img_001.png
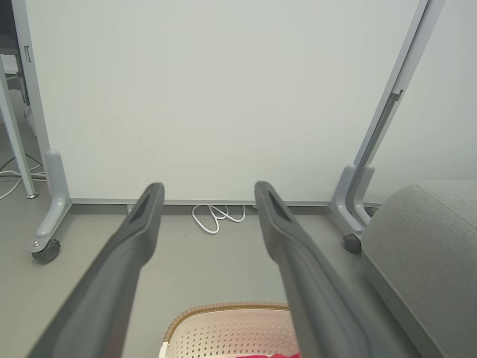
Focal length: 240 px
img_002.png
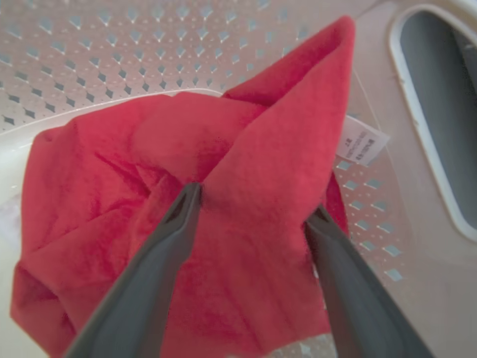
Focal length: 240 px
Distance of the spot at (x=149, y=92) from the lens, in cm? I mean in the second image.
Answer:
18.2 centimeters
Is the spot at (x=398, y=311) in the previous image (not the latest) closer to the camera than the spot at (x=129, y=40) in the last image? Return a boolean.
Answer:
false
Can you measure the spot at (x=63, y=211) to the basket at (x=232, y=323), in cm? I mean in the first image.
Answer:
58.7 centimeters
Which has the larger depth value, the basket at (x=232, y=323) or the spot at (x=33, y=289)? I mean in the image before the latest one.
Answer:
the spot at (x=33, y=289)
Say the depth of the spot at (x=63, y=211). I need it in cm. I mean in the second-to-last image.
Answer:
68.4 centimeters
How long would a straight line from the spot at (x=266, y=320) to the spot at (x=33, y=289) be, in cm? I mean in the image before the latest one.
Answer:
55.3 centimeters
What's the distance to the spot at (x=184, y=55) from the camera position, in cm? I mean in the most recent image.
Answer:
15.4 centimeters
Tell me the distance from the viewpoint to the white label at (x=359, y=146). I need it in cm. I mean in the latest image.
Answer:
11.8 centimeters
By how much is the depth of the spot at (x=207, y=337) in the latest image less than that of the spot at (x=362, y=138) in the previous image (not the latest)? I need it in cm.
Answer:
69.7 centimeters
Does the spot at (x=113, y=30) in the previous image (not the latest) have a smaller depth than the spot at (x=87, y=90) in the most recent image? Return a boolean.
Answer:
false
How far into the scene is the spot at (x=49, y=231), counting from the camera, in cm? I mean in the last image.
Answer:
15.2 centimeters
